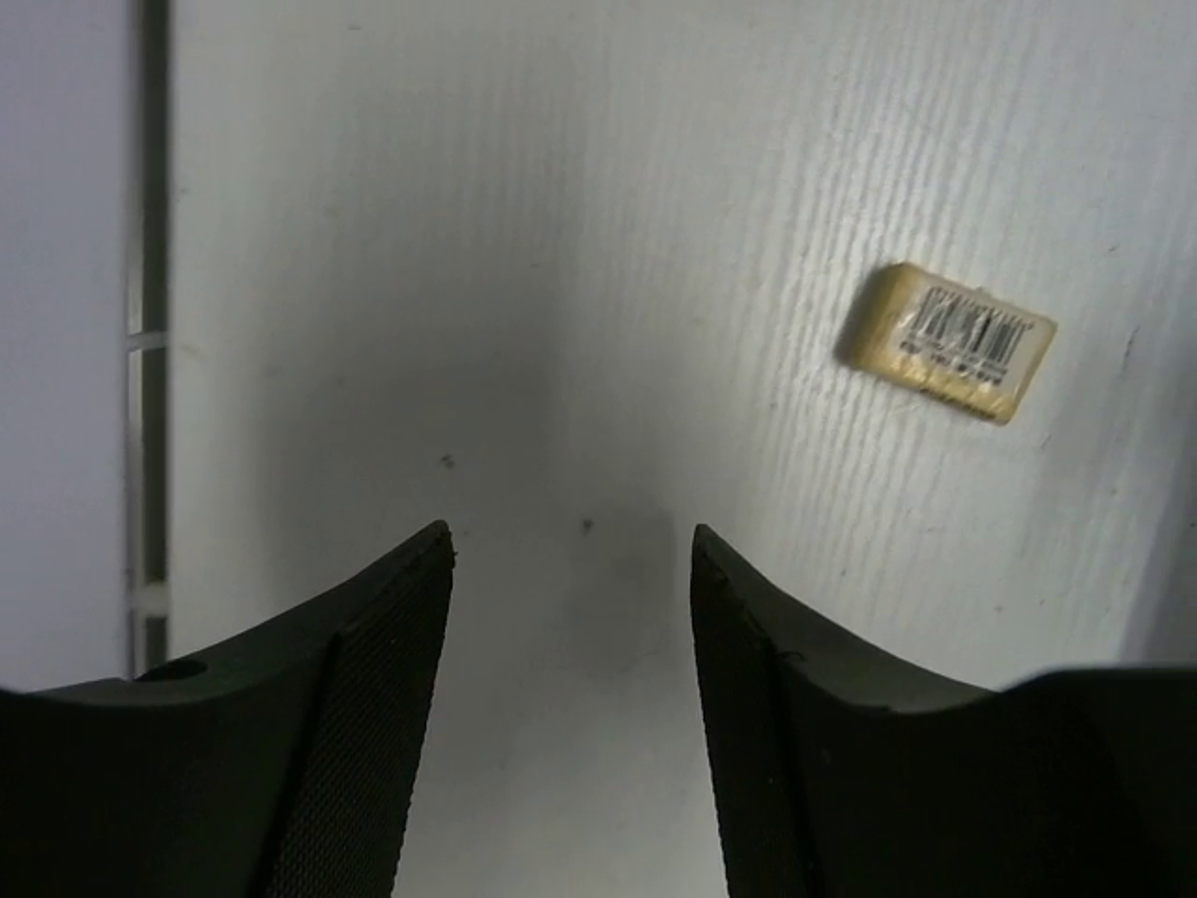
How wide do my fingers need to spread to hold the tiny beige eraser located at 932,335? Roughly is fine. 0.02 m
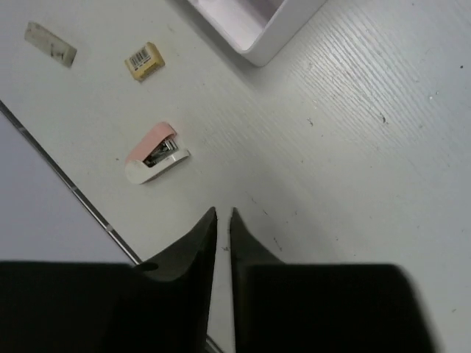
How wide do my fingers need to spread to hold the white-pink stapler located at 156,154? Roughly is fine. 0.04 m
